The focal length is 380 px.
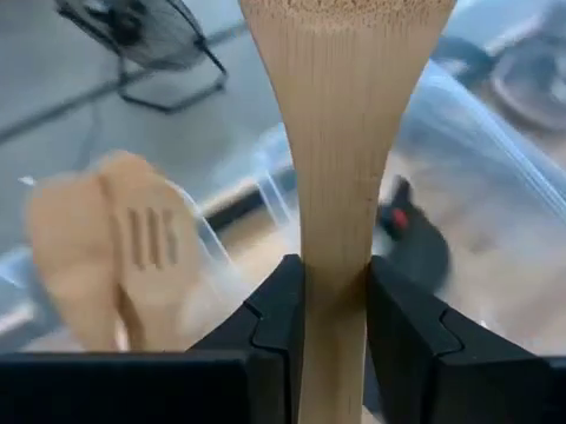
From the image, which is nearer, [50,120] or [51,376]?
[51,376]

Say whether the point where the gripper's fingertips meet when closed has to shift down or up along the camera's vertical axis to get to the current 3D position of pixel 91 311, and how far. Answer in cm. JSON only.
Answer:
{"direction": "down", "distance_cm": 4.9}

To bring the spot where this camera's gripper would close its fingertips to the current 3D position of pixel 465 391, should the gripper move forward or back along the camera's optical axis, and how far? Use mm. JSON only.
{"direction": "back", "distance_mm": 56}

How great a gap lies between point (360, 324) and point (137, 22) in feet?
5.135

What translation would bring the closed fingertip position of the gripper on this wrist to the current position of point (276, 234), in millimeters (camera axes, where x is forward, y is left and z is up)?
(326, 22, -6)

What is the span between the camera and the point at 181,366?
3.5 centimetres

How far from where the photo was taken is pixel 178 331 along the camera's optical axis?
0.901 feet

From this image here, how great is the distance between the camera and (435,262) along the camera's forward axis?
1.271 ft

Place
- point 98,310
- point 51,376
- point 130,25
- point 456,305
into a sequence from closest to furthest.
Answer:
point 51,376, point 98,310, point 456,305, point 130,25

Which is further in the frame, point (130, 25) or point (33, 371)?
point (130, 25)

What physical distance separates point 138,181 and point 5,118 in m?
1.879

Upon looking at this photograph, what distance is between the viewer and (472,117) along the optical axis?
0.303 m

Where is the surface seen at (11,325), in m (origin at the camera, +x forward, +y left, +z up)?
(0.394, 0.274, -0.115)

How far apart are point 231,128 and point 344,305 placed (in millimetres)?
1583

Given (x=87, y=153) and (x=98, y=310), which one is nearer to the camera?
(x=98, y=310)

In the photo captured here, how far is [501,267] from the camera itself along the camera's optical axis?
40.1 cm

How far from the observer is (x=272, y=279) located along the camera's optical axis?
90 mm

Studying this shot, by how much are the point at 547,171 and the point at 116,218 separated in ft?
1.057

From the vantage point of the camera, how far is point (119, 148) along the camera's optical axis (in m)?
1.614

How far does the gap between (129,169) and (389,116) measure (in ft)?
0.747

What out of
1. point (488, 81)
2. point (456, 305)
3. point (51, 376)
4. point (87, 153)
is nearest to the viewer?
point (51, 376)

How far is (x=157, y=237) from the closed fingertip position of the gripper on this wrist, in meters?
0.194

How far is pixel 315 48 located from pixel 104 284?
0.794 ft

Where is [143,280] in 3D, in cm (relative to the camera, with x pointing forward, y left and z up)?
(27.3, 9.8, -4.9)

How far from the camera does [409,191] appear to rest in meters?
0.439

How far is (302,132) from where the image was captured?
93 mm

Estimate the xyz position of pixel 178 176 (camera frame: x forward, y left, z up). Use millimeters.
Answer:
(1532, 410, 142)
